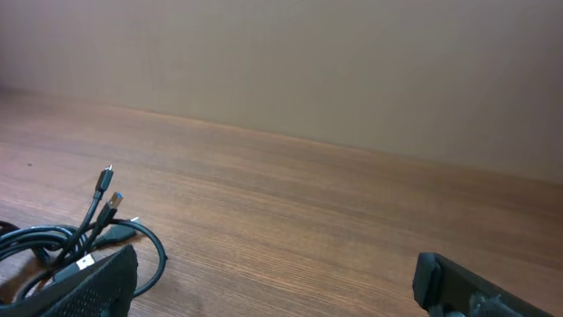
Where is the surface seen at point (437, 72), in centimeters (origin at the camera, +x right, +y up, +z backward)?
(27.5, 15.2, -51.8)

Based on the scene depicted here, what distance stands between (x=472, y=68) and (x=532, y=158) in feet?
0.673

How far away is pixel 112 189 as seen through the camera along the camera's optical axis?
427mm

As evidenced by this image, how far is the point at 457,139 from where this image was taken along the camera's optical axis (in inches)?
21.97

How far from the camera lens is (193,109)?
69.2 cm

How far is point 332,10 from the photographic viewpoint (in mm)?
522

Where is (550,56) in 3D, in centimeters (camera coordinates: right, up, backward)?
(42.6, 16.1, -46.3)

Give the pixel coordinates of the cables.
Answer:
(70, 240)

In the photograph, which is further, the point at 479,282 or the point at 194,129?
the point at 194,129

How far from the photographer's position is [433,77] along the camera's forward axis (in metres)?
0.524

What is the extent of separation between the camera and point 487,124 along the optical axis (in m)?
0.532

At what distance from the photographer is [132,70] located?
27.31 inches

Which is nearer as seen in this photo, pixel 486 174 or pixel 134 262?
pixel 134 262

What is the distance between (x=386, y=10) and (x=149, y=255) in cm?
51.5

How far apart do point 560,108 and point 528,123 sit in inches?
1.86

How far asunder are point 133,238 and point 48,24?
0.674m

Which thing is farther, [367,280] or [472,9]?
[472,9]

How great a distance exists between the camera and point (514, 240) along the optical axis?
1.278ft
